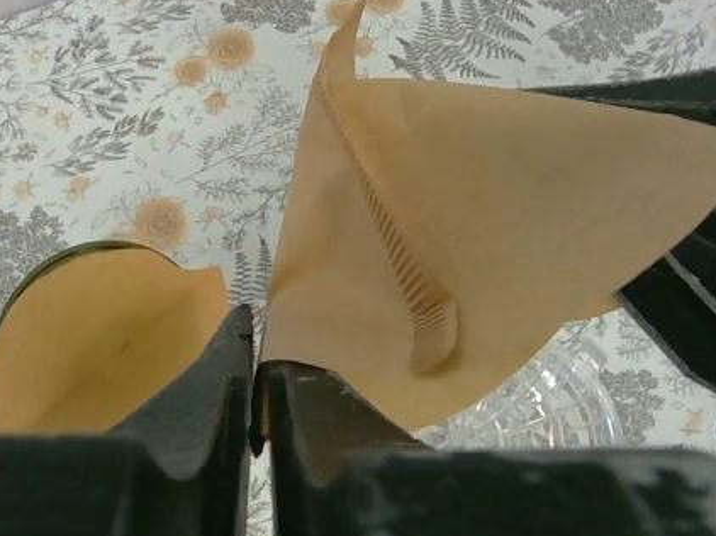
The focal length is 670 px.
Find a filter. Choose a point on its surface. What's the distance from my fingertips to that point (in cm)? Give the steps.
Where the fingertips would meet: pixel (259, 325), depth: about 14.9 cm
Filter: pixel (513, 211), depth: about 12.3 cm
Forward = object depth - fingertip depth = 12.3 - 14.9 = -2.6 cm
Right of the fingertips: about 4.7 cm
Down from the fingertips: about -2.5 cm
Distance = sqrt(forward^2 + right^2 + down^2) = sqrt((-2.6)^2 + 4.7^2 + (-2.5)^2) = 5.9 cm
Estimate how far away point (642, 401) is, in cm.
50.9
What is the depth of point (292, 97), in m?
0.578
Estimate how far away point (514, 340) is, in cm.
12.0
